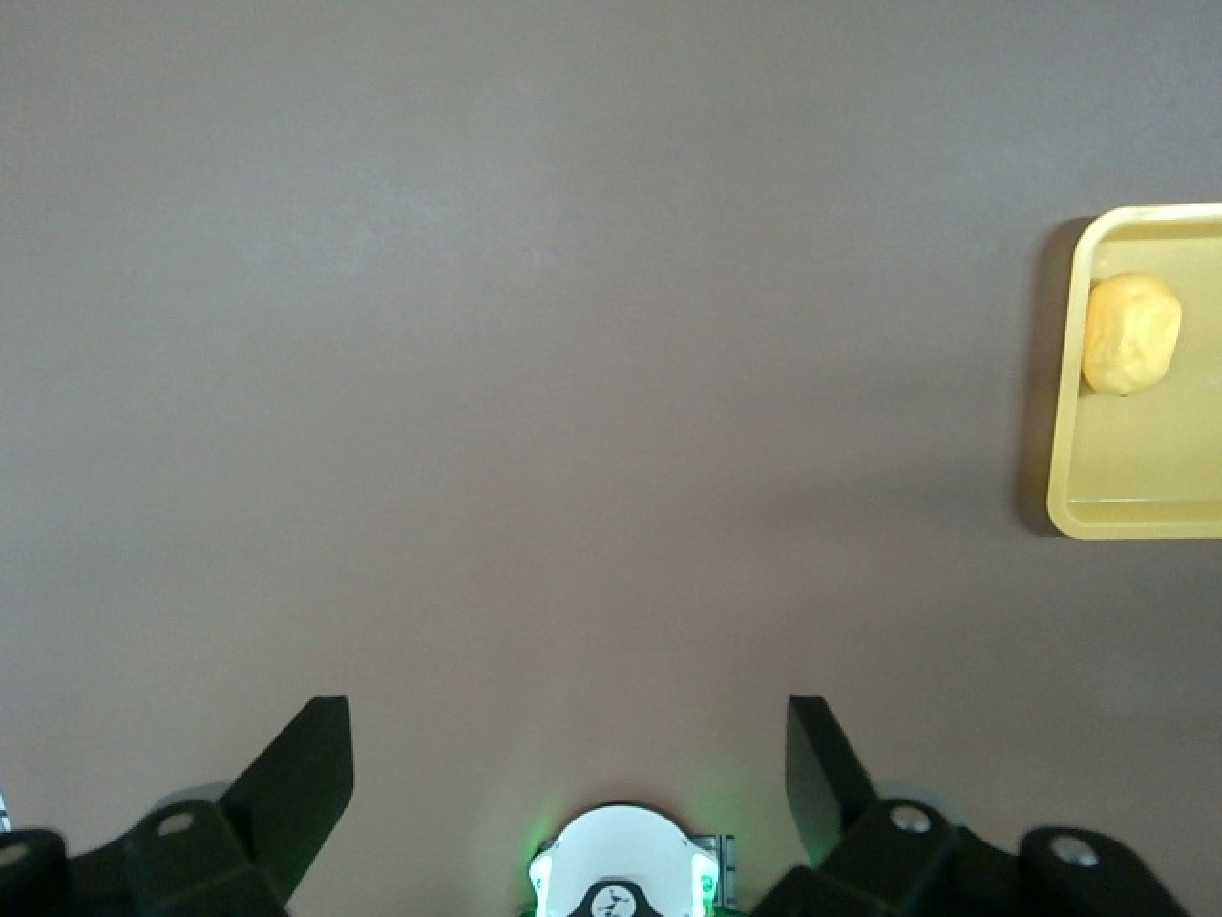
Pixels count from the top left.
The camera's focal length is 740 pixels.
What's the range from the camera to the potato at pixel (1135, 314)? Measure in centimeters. 56.0 cm
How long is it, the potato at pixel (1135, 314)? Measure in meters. 0.091 m
